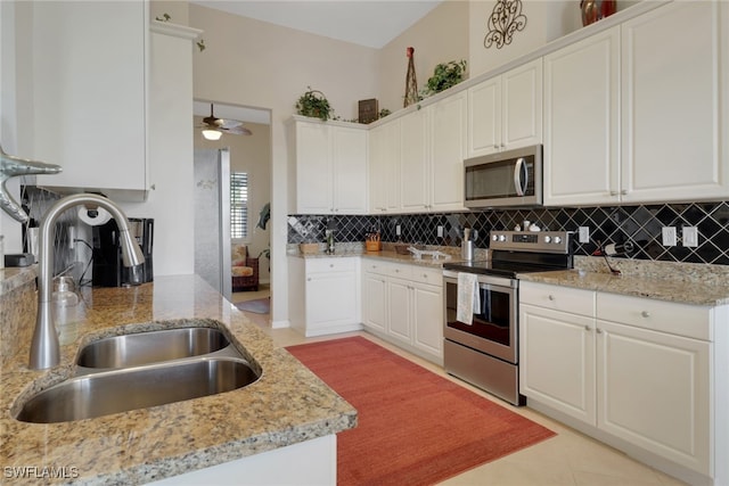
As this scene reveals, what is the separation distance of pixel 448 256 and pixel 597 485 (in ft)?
8.09

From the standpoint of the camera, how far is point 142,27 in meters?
1.82

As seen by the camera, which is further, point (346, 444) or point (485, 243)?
point (485, 243)

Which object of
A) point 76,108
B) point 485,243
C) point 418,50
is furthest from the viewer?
point 418,50

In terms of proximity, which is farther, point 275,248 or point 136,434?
point 275,248

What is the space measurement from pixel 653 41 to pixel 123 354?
296 centimetres

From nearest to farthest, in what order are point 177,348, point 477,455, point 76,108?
point 177,348, point 76,108, point 477,455

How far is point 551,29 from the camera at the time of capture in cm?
284

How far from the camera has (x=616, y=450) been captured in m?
2.14

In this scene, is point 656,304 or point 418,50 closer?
point 656,304

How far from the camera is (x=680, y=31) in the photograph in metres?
2.03

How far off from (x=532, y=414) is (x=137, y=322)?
7.88ft

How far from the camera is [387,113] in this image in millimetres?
4891

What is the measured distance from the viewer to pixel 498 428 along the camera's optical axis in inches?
93.4

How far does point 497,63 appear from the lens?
3.16m

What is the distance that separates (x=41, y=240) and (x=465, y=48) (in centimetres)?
415

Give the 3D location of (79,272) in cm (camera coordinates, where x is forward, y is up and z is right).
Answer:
(235, -18, -173)

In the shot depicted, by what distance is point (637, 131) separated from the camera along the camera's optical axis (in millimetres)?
2230

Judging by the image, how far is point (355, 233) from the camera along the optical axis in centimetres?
522

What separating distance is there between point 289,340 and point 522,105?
10.6ft

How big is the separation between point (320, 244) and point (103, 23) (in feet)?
11.2

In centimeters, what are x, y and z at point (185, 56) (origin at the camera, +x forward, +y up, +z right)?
(258, 125, -120)

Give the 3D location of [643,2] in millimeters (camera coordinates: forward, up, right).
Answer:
(2150, 1337, 1549)
